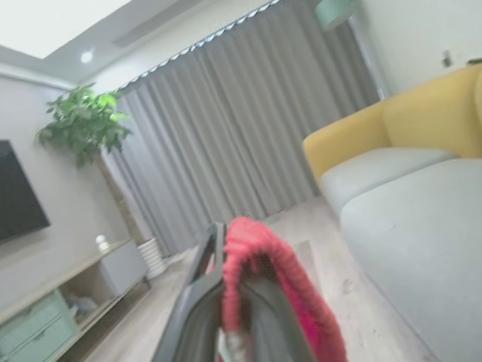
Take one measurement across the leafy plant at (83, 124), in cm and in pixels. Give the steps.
Actual size ≈ 73.3 cm
Endpoints: (41, 143), (116, 110)
Apparent size = √((116 - 41)² + (143 - 110)²) = 82 px
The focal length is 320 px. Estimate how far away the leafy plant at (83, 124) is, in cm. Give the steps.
Distance from the camera = focal length · actual size / apparent size = 320 · 73.3 / 82 = 286.0 cm
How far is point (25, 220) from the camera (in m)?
2.21
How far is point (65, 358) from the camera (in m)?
2.12
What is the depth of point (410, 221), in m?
0.89
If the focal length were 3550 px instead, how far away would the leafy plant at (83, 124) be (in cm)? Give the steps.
Distance from the camera = focal length · actual size / apparent size = 3550 · 73.3 / 82 = 3173.4 cm
